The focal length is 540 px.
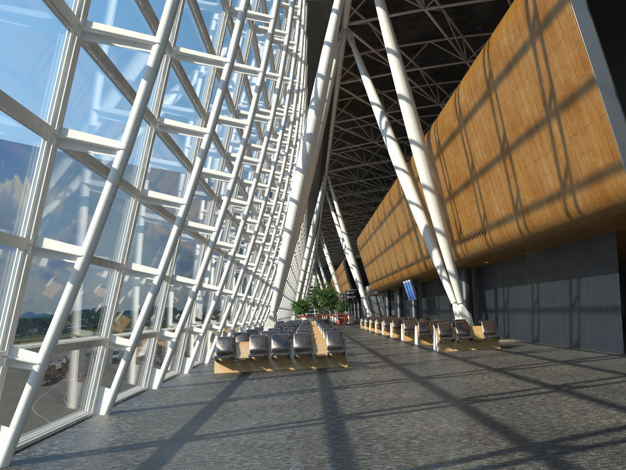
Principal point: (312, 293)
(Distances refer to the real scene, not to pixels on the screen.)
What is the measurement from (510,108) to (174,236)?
9334mm

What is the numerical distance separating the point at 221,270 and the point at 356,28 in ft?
65.8

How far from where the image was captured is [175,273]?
37.0ft

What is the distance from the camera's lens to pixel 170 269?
10.7 metres

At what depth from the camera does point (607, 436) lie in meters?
5.36

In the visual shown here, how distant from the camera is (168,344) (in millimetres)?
11948

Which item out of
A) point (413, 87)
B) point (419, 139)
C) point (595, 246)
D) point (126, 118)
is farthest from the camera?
point (413, 87)

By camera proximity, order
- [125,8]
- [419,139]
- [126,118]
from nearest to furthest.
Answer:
[125,8], [126,118], [419,139]

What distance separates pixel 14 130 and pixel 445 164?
16275 mm

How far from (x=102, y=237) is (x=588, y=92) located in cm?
892

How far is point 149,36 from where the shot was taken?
544 cm

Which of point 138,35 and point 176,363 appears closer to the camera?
point 138,35

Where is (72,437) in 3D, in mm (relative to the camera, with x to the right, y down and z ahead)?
(-2875, 1723, 6442)

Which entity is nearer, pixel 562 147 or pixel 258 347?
pixel 562 147

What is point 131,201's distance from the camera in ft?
26.1

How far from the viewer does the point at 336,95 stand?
108 feet

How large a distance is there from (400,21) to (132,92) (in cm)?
2709

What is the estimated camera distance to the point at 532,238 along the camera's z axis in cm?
1463

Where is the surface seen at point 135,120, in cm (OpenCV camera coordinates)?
(-176, -172, 536)

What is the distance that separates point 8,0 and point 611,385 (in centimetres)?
912

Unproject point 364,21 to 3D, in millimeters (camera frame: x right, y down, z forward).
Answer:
(2396, -12774, 25294)

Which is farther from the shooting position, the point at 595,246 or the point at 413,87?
the point at 413,87

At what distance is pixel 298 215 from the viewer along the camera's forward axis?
20.3 metres
